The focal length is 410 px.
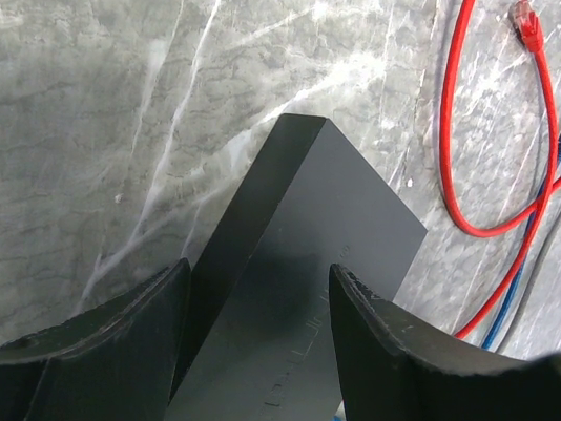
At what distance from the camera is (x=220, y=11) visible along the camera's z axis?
0.455 feet

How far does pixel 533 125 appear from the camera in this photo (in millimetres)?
332

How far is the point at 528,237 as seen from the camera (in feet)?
1.229

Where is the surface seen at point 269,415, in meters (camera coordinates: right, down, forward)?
(-0.004, 0.084, 0.165)

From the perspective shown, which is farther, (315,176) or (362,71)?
(362,71)

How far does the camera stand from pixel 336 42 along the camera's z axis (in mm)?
176

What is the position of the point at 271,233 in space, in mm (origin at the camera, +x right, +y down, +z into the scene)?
(-3, 8, 142)

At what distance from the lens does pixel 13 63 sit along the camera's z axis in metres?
0.105

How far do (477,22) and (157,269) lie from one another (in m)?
0.228

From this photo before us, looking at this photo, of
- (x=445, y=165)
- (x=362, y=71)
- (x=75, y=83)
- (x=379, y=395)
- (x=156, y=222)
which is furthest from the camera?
(x=445, y=165)

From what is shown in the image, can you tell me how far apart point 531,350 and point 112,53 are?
1.855 feet

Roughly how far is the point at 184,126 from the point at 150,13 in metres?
0.035

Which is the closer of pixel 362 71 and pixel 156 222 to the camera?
pixel 156 222

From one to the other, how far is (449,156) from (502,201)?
0.121 metres

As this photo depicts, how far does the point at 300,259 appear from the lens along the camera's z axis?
0.507 ft

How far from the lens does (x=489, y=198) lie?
311 millimetres

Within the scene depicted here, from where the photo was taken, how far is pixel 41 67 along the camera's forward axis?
109 mm

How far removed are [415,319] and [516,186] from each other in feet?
0.983

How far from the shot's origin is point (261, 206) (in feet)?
0.480

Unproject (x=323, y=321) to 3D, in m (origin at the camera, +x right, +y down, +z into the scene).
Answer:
(0.018, 0.047, 0.173)

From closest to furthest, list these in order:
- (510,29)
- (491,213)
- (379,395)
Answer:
(379,395) < (510,29) < (491,213)

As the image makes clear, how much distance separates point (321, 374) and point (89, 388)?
0.424 feet

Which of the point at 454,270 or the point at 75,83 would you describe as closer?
the point at 75,83
